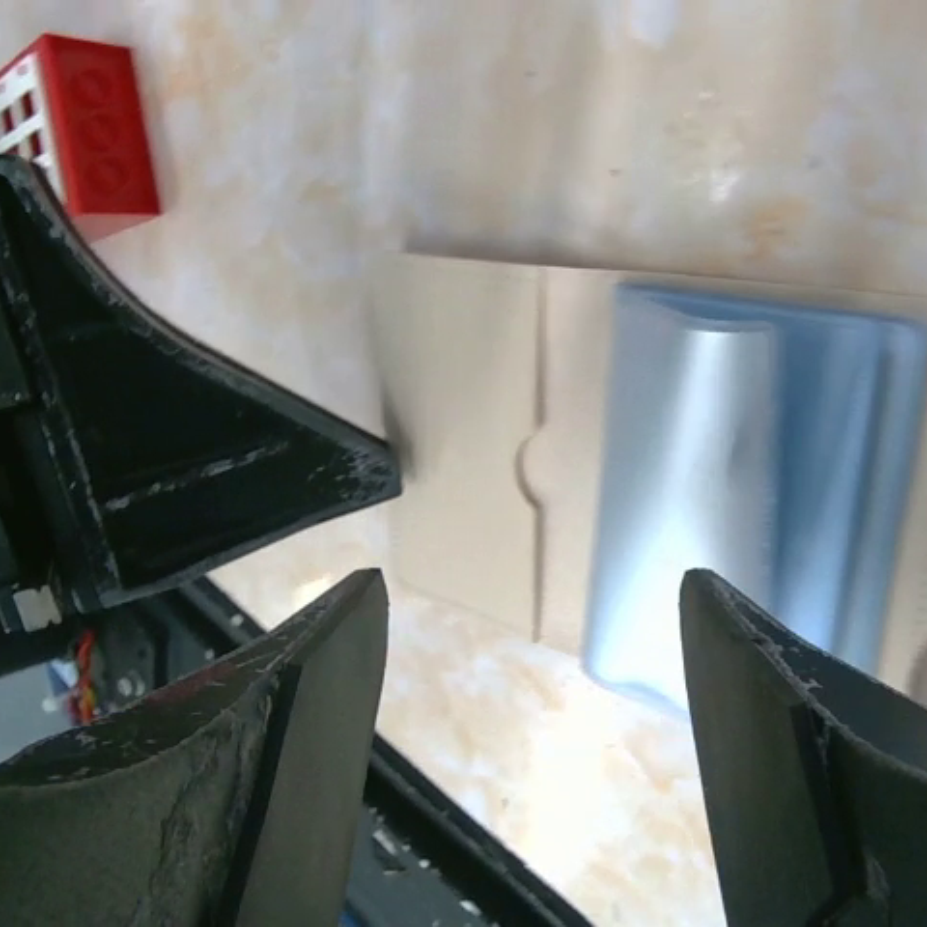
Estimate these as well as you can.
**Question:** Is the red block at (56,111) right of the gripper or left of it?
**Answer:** Left.

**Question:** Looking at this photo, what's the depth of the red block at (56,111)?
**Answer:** 12.0 inches.

